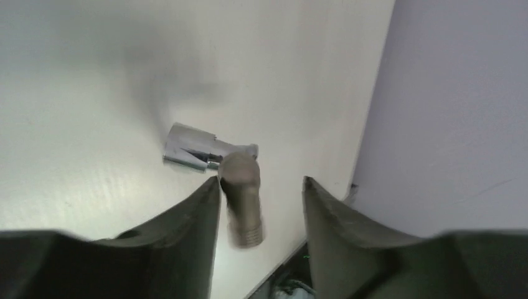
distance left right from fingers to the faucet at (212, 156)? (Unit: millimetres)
Best guess: 33 mm to the left.
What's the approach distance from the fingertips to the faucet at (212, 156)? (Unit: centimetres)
2.7 cm ahead.
